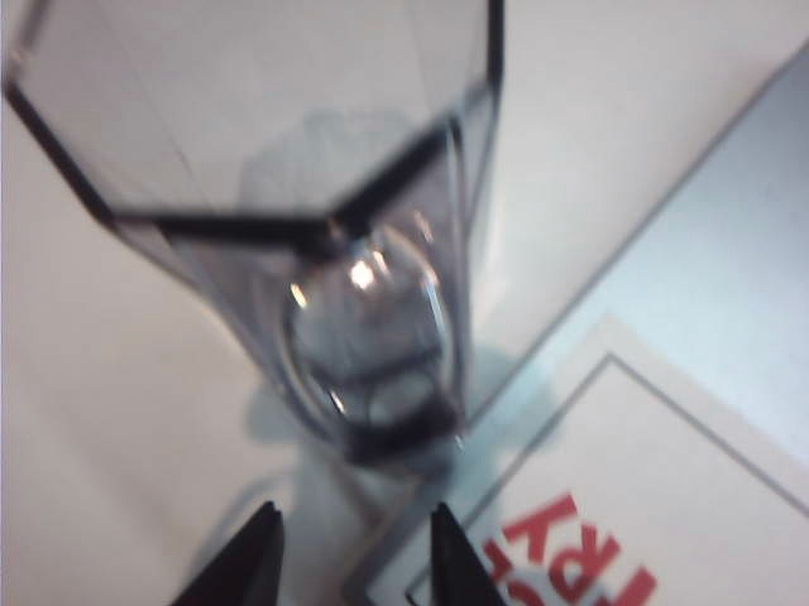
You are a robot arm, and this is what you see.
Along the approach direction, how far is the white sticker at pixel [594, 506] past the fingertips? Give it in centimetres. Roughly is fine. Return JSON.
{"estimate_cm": 3}

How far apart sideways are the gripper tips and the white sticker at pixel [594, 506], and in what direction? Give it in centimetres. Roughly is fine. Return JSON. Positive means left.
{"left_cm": -5}

